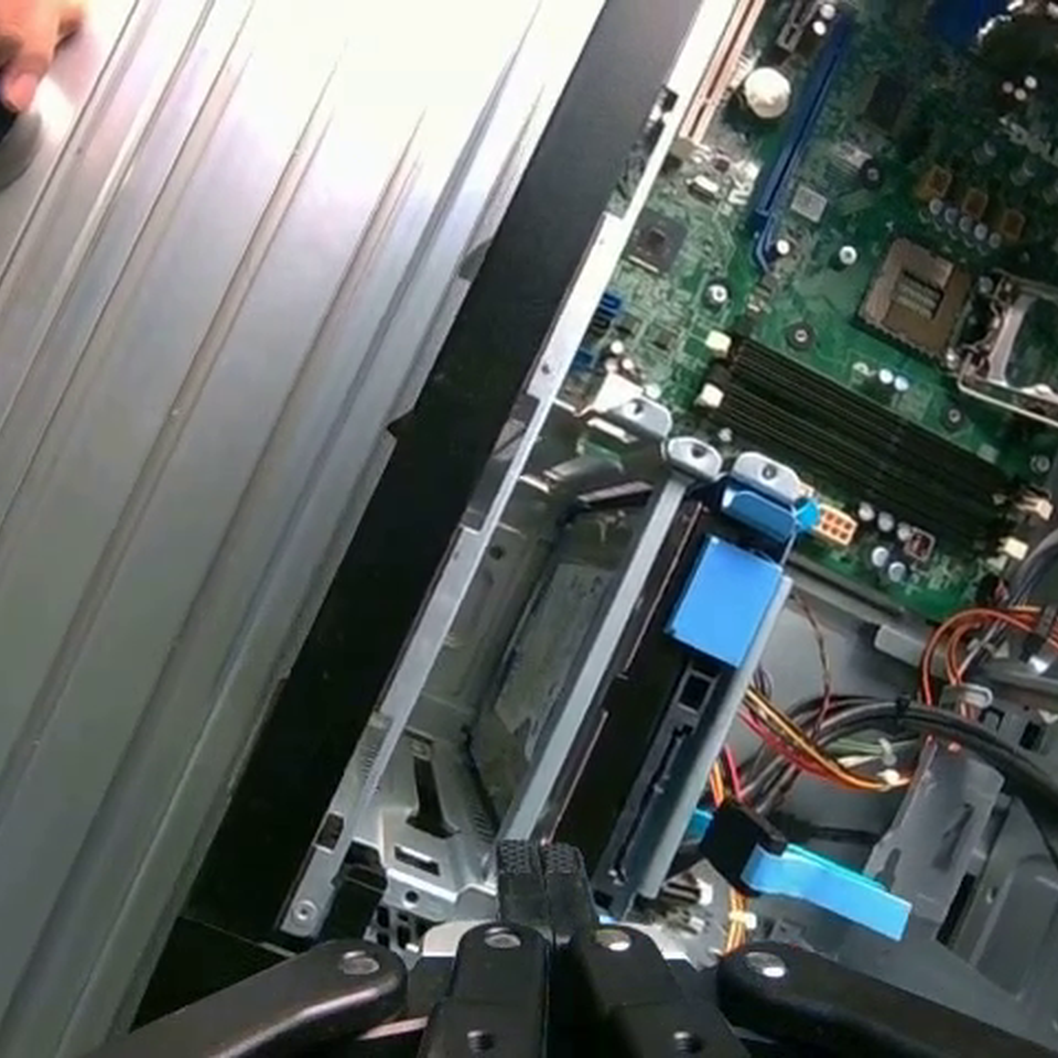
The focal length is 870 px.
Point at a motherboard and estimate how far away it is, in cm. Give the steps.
Position in the image: (878, 276)
Endpoints: (805, 477), (1026, 60)
Size in pixels = √((1026 − 805)² + (477 − 60)²) = 472 px
Real size ≈ 20.1 cm
Depth = focal length × real size / size in pixels = 870 × 20.1 / 472 = 37.0 cm
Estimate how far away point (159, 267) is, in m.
0.345
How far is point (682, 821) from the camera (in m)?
0.216
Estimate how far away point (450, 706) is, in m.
0.352
